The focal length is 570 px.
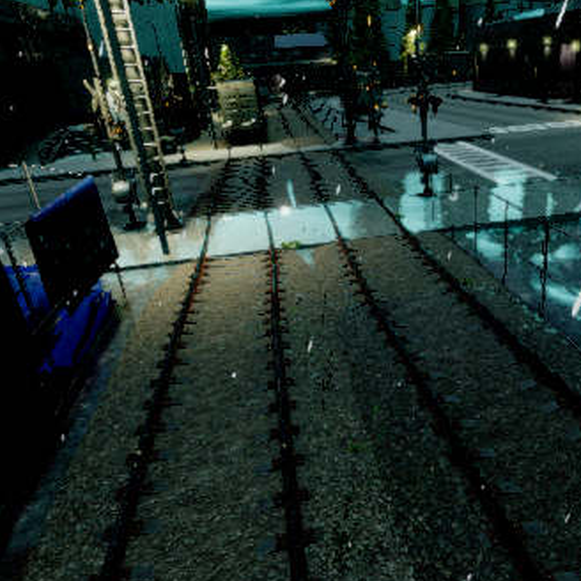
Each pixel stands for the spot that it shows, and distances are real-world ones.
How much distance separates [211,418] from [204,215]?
50.1 feet

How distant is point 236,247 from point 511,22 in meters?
60.0

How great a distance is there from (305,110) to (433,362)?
64.0 metres

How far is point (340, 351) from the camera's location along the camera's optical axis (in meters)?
11.3

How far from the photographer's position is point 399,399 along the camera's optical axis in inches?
362

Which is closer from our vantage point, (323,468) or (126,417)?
(323,468)

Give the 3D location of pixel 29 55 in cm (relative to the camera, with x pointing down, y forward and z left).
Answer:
(-1874, 5249, 2044)

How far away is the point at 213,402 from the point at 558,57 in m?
57.7

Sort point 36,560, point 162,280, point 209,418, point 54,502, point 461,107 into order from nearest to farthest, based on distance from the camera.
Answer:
point 36,560
point 54,502
point 209,418
point 162,280
point 461,107

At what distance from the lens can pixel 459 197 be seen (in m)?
21.8

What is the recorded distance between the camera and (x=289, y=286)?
14.9 metres

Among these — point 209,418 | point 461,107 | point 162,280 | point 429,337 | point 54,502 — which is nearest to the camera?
point 54,502

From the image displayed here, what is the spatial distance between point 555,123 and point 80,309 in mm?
39845

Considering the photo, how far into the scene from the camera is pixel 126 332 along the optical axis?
1388cm

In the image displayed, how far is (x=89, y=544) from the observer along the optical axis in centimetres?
730

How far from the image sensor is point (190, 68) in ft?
252

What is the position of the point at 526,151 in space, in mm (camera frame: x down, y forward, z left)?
(-8047, 31573, -13726)

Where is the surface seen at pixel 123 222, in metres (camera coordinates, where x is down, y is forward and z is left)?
(-2.66, 25.11, 6.55)

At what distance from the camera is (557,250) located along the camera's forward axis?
1623 cm

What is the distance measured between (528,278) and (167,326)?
8782mm

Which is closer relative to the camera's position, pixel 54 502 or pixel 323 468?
pixel 323 468

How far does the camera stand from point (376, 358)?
35.0 feet

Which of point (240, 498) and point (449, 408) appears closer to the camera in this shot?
point (240, 498)
